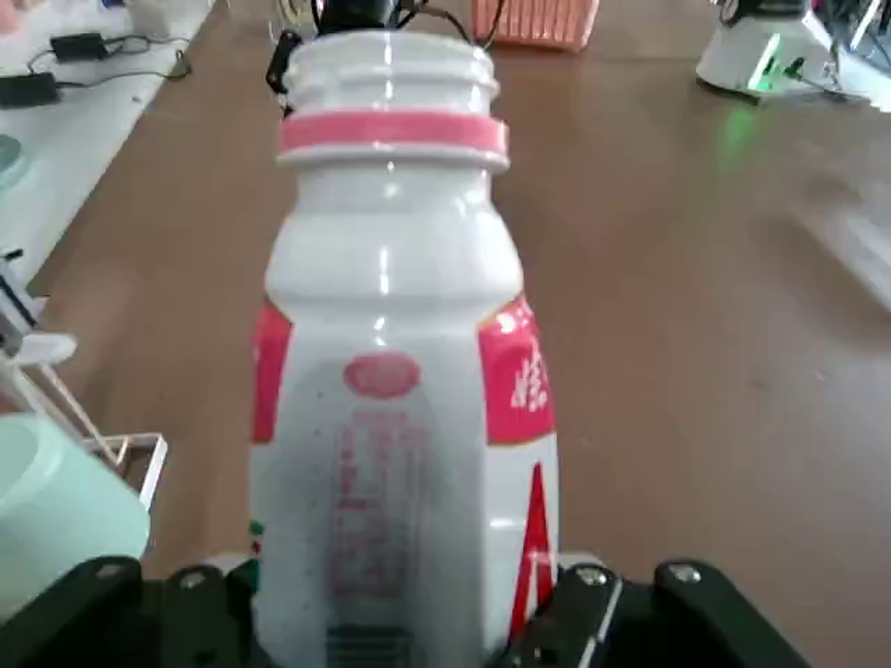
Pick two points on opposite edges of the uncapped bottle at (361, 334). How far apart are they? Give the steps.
True size ≈ 4.7 cm
Opposite edges: (256, 334), (538, 334)
Size in pixels = 538 − 256 = 282 px
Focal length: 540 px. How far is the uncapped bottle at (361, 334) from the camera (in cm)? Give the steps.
Distance = focal length × true size ÷ size in pixels = 540 × 4.7 ÷ 282 = 9.0 cm
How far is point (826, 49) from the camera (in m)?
0.879
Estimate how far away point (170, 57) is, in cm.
100.6
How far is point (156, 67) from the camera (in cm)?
96.9
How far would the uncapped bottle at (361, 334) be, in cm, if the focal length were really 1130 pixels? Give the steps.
Distance = focal length × true size ÷ size in pixels = 1130 × 4.7 ÷ 282 = 18.8 cm
